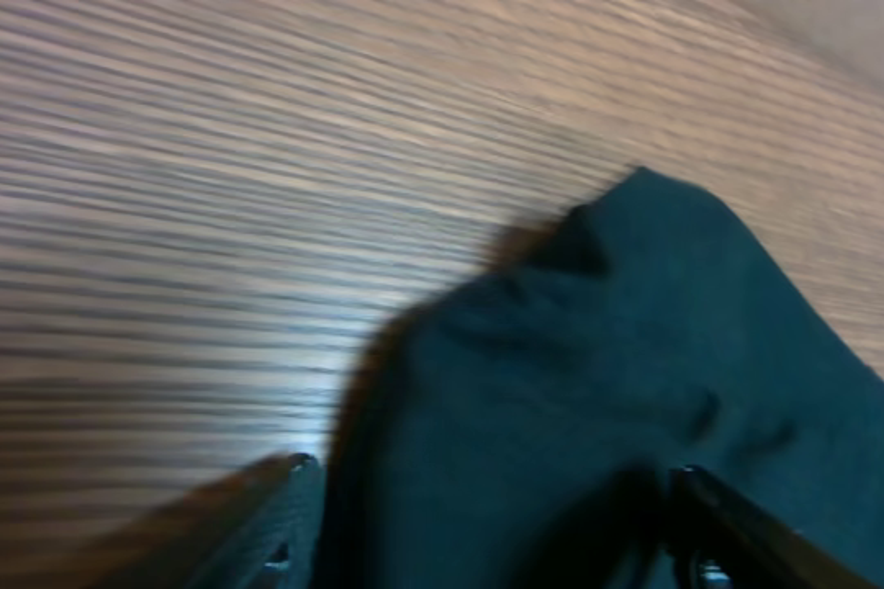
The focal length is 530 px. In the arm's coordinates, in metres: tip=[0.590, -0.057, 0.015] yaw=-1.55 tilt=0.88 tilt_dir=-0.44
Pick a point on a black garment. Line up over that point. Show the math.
Black garment: at (637, 357)
Where the gripper would land: (450, 479)
Gap right in the picture: about 0.052 m
Gap up in the picture: about 0.031 m
Picture right, in the arm's axes = (cos(yaw), sin(yaw)) = (cos(-1.55), sin(-1.55)) = (0.021, -1.000)
Picture up, in the arm's axes = (-sin(yaw), cos(yaw)) = (1.000, 0.021)
Move = gap right * picture right + gap up * picture up = 0.052 * (0.021, -1.000) + 0.031 * (1.000, 0.021) = (0.032, -0.051) m
Target = tip + move = (0.590, -0.057) + (0.032, -0.051) = (0.622, -0.108) m
Distance to move = sqrt(0.032^2 + (-0.051)^2) = 0.060 m
Lined up already (within 0.02 m)? 0.060 >= 0.02, so no
